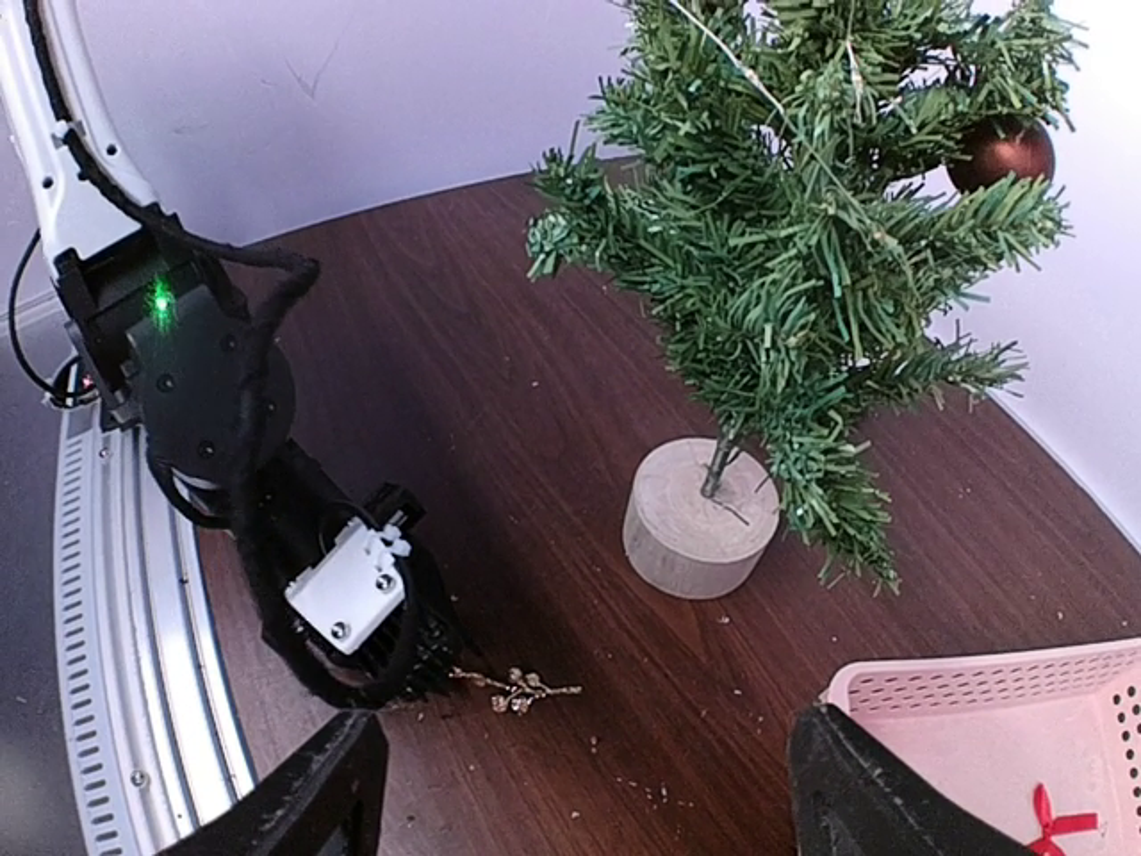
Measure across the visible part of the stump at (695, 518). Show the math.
Actual size ≈ 8.7 cm
Edges: (632, 493), (766, 547)
Size in pixels = √((766 - 632)² + (547 - 493)²) = 144 px
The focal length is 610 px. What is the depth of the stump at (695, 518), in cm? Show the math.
Depth = focal length · actual size / size in pixels = 610 · 8.7 / 144 = 36.9 cm
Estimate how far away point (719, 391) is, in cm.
26.8
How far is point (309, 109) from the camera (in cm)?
59.5
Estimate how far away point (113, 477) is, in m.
0.385
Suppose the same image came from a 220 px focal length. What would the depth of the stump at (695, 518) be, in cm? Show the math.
Depth = focal length · actual size / size in pixels = 220 · 8.7 / 144 = 13.3 cm
